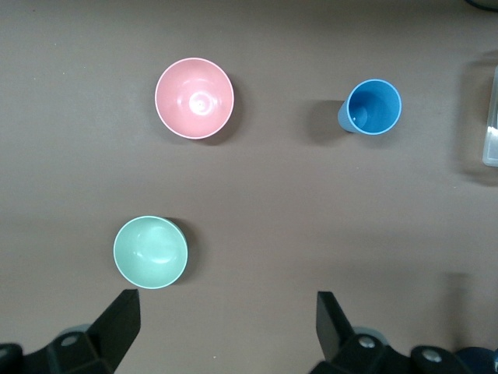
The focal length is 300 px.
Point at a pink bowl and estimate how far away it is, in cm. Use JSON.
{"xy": [194, 91], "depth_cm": 54.9}
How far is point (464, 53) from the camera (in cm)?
54.2
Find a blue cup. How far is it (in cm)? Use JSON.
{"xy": [370, 112], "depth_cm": 53.8}
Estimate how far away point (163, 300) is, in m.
0.601
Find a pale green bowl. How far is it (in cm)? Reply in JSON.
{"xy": [151, 253], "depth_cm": 58.3}
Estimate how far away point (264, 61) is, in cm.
55.3
